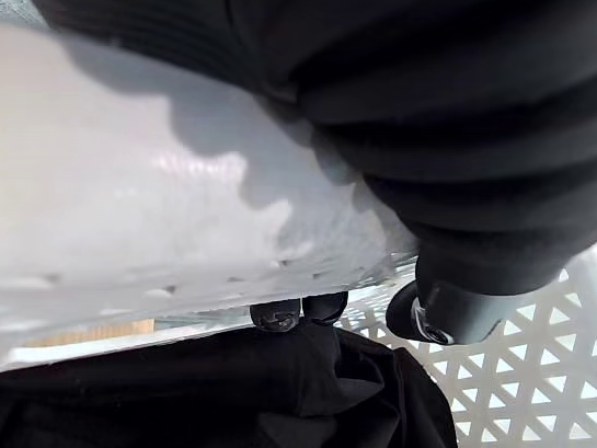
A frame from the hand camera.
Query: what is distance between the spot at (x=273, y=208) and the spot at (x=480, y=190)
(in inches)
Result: roughly 1.6 inches
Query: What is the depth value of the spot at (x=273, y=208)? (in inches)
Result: The depth is 2.8 inches.
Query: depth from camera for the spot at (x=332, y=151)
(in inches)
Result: 2.9 inches.
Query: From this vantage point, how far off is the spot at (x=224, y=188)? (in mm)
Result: Around 66 millimeters.
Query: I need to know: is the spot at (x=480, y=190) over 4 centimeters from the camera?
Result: yes
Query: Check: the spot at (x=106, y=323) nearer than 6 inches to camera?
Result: yes
